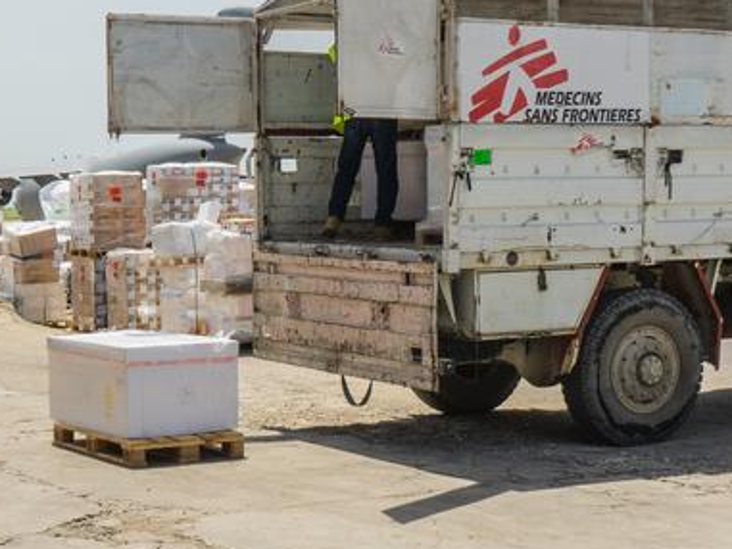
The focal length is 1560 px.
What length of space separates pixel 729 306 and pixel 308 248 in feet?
10.6

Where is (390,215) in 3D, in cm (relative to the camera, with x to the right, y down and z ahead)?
(18, -44, 1187)

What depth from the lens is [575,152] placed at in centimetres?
1025

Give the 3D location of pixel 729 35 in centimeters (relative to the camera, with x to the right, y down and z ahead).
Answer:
(242, -160, 1089)

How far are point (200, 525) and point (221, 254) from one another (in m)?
7.51

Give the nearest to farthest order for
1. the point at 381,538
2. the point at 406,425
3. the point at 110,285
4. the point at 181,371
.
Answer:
the point at 381,538 → the point at 181,371 → the point at 406,425 → the point at 110,285

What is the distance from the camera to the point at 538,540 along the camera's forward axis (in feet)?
25.8

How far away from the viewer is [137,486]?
8996 millimetres

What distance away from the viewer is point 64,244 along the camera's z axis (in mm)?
22508

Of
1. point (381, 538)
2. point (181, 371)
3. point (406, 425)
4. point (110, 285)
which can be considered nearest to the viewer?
point (381, 538)

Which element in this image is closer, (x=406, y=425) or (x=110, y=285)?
(x=406, y=425)

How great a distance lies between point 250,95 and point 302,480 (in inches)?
135

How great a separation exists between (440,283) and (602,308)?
4.51 ft

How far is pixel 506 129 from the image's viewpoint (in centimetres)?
992

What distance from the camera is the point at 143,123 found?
10991 mm

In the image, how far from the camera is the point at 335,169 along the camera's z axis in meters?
12.1

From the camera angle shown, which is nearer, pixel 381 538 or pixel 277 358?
pixel 381 538

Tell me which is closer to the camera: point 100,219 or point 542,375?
point 542,375

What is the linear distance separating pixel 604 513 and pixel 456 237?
2.01 meters

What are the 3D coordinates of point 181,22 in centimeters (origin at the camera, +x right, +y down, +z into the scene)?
(-131, -180, 1110)

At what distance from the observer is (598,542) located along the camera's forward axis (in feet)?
25.7

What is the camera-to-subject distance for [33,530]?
7.72 m

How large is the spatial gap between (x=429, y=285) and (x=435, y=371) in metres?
0.53
